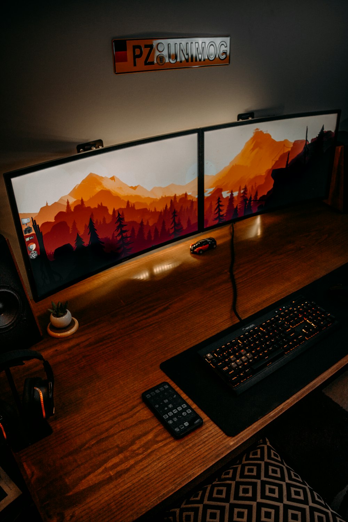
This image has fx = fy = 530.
Operator: Which is further into the scene, the curved monitor located at (103, 207) or the headphone ear cup located at (36, 398)?
Robot: The curved monitor
Operator: Of the black cable located at (232, 273) and the mechanical keyboard located at (267, 342), which has the smaller depth?
Robot: The mechanical keyboard
Operator: Based on this photo, what's the distance between the surface at (153, 11) and the curved monitor located at (103, 207)? Measure in meters.
Robot: Around 0.57 metres
Operator: Which lies at the greater depth: the surface at (197, 423) or the surface at (153, 11)?
Robot: The surface at (153, 11)
